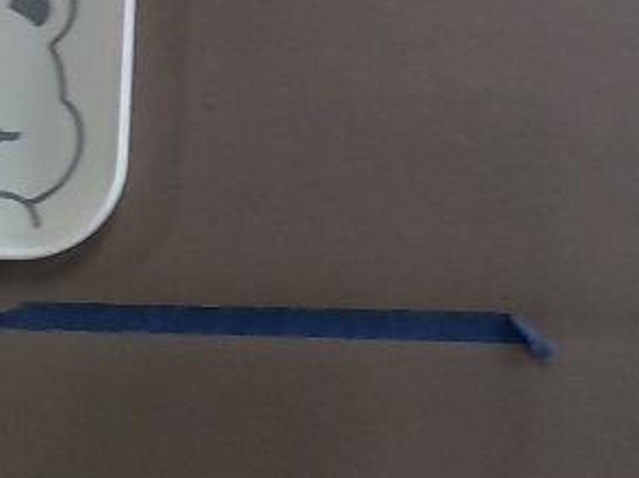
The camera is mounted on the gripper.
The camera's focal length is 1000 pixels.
[INFO] depth of the spot at (321, 336): 35.2 cm
[INFO] the spot at (616, 189) camera distance: 35.9 cm
[INFO] distance from camera to the spot at (146, 444): 34.7 cm
